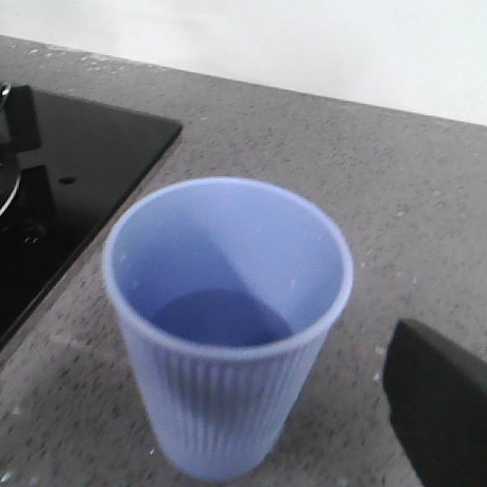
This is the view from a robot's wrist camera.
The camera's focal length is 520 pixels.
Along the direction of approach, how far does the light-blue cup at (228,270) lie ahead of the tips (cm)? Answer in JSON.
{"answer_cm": 10.5}
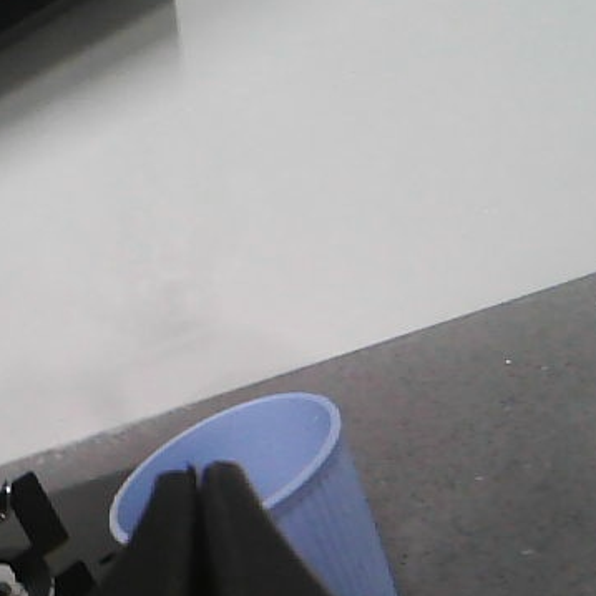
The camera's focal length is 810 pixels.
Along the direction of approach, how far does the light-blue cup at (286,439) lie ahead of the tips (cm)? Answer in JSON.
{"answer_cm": 15.6}
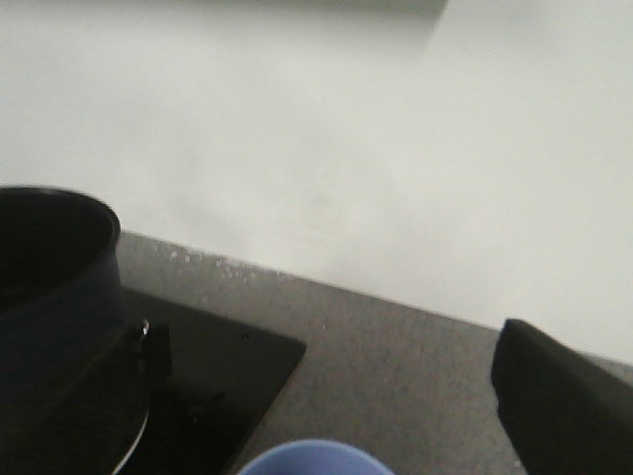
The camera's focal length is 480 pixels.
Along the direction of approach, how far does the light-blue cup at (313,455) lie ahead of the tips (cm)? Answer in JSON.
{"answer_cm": 7.1}
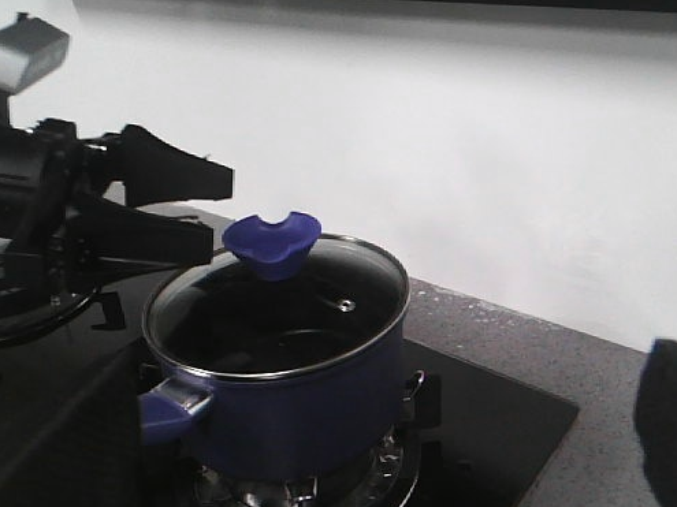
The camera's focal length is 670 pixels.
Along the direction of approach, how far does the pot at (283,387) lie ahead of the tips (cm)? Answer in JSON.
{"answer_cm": 20.9}
